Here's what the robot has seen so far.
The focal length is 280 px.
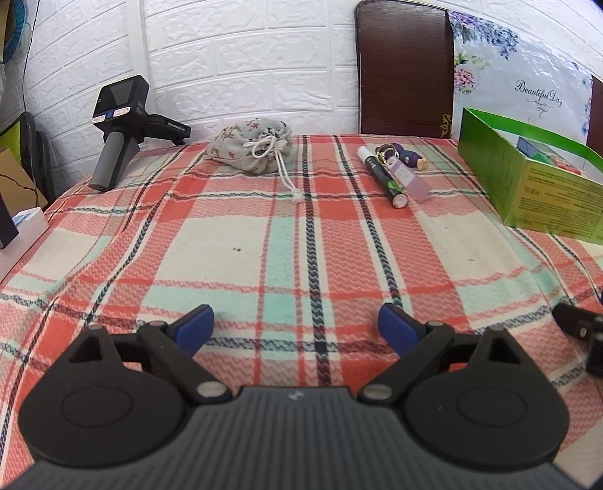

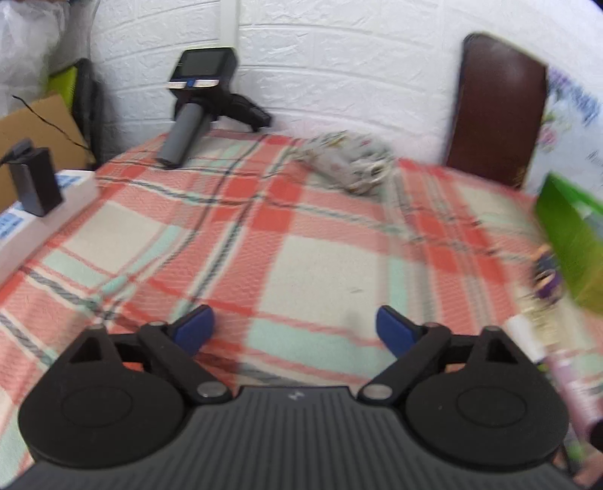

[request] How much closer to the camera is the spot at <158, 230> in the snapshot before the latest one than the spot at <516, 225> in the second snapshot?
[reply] 43mm
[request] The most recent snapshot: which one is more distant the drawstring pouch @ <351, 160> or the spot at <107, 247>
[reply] The drawstring pouch @ <351, 160>
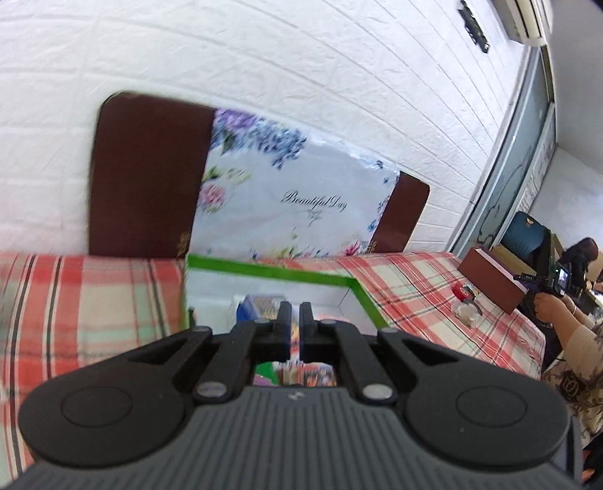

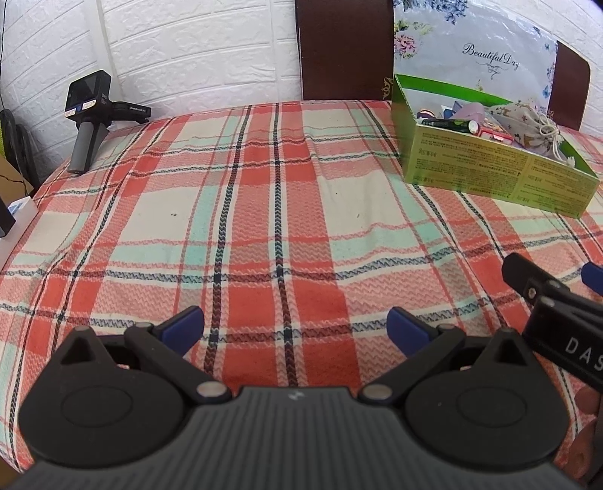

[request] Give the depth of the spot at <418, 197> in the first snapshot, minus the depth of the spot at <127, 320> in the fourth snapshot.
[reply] 59mm
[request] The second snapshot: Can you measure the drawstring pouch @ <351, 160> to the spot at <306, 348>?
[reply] Approx. 183mm
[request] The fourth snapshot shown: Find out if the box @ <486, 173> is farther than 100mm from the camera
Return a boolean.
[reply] True
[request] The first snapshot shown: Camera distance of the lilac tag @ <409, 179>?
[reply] Approx. 240mm
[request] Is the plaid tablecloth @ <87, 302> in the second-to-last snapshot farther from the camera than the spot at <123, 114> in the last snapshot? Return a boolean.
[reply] False
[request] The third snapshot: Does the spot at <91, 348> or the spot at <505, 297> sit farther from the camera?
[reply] The spot at <505, 297>
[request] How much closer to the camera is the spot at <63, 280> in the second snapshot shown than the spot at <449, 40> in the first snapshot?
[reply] 170mm
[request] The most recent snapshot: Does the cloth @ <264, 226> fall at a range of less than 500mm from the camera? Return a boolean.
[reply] True
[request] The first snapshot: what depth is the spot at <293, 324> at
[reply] Approx. 146mm
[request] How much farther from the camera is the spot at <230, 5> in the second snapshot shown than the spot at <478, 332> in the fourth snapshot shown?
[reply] 166mm
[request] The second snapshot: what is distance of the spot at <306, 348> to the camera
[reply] Approx. 143mm
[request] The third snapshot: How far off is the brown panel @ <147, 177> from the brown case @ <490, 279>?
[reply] Approx. 1014mm
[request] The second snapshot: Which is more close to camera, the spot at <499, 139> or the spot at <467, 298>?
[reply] The spot at <467, 298>
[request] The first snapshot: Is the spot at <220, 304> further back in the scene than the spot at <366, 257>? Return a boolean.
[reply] False
